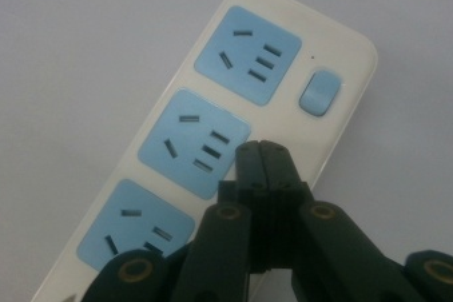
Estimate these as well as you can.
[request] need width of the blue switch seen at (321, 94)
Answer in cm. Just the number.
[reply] 1.1
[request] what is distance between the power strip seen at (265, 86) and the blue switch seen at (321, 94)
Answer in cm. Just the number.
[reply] 2.2
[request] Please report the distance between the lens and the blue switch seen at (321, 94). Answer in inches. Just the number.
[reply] 4.4
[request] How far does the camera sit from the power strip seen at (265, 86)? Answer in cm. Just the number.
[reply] 11.5
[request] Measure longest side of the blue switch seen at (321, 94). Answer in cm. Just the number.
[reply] 1.9
